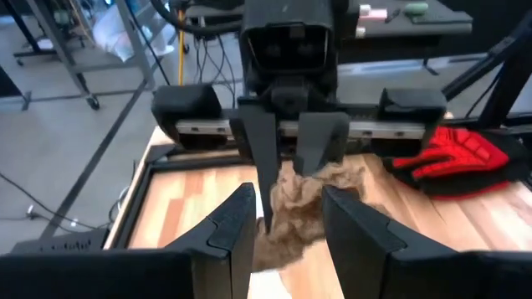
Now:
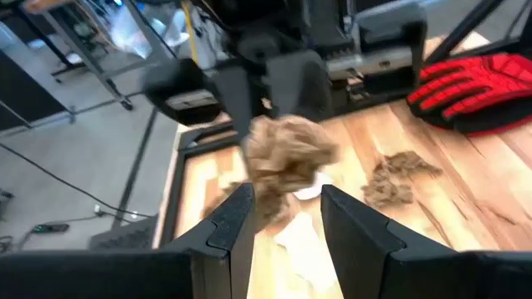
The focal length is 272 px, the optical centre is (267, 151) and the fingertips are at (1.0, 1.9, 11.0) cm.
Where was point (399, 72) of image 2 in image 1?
[406, 141]
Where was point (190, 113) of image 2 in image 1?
[193, 138]
